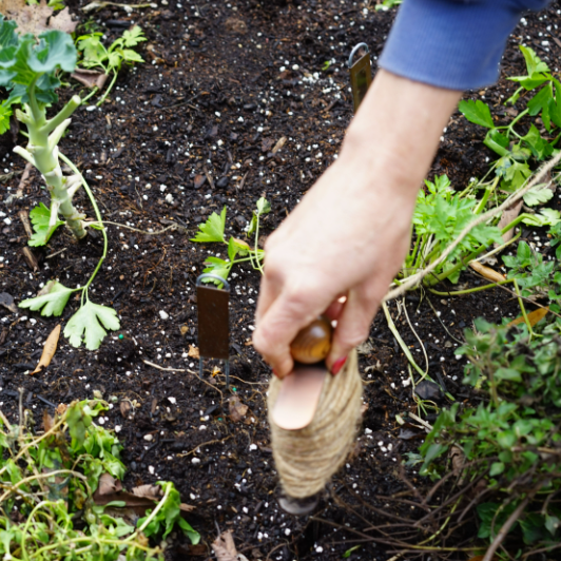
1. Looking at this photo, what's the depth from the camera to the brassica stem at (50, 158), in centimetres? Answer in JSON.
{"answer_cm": 85.9}
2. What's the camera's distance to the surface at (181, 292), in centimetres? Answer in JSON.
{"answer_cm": 96.0}
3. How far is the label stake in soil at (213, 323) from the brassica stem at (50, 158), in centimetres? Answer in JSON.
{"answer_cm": 23.8}
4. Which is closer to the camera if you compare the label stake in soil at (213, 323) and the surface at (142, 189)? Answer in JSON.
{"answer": "label stake in soil at (213, 323)"}
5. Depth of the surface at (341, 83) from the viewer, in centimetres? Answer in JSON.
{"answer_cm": 116.0}
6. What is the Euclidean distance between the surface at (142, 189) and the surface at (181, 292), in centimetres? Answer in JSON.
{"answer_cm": 15.2}
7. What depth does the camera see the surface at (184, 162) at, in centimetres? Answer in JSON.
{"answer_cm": 106.2}
